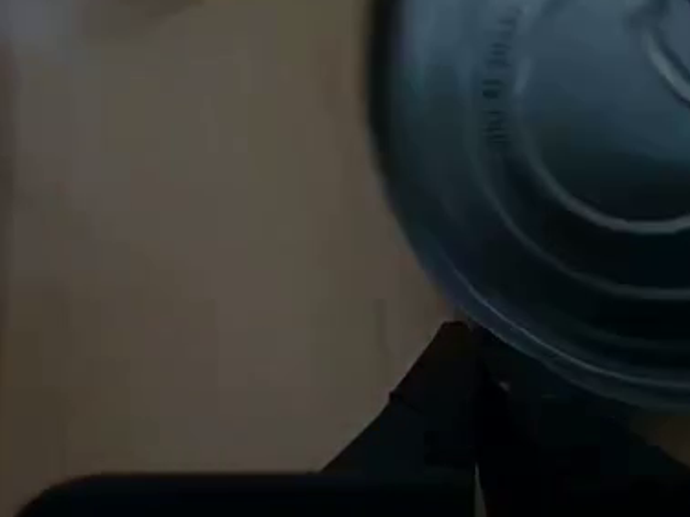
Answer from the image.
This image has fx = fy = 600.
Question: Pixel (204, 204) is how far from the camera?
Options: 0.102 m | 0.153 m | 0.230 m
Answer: 0.153 m

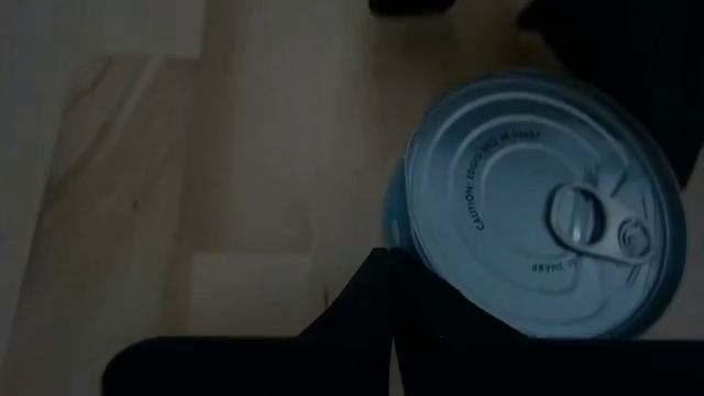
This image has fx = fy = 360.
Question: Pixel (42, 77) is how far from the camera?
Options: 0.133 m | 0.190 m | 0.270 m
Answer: 0.133 m

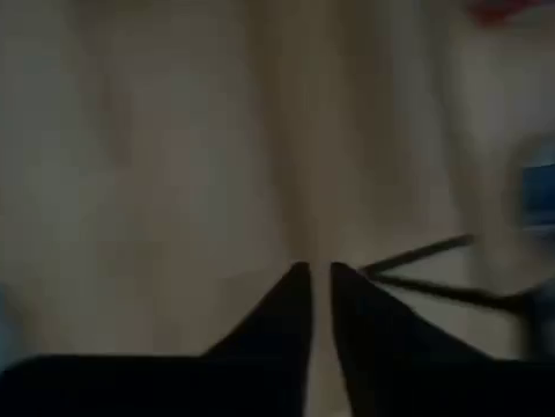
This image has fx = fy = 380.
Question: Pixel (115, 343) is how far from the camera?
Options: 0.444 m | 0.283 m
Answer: 0.283 m

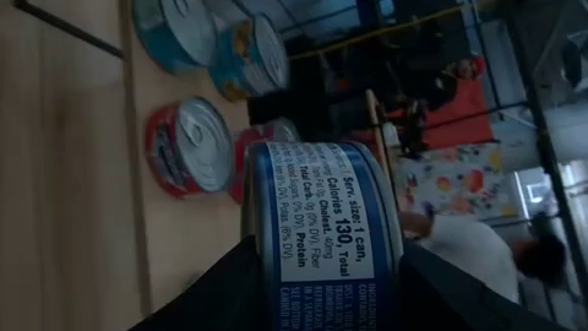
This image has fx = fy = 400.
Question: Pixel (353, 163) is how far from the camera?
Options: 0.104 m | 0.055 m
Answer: 0.104 m

